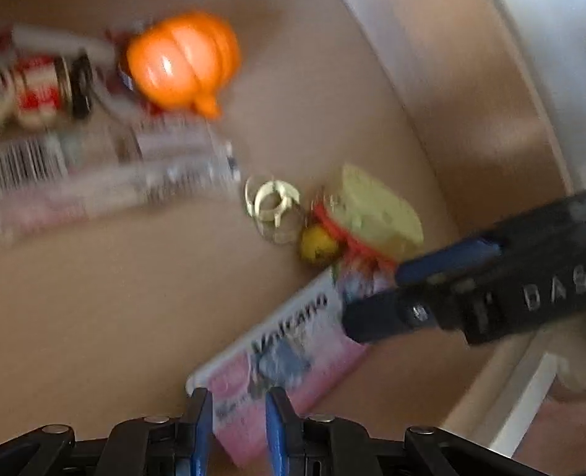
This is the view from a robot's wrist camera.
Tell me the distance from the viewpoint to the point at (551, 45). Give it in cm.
Looks like 25.3 cm.
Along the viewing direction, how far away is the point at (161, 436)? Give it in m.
Roughly 0.091 m.
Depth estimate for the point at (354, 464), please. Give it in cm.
7.8 cm from the camera.
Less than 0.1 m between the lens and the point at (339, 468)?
Yes
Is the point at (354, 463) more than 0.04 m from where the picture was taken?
Yes
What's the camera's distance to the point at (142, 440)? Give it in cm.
Its depth is about 8.2 cm.
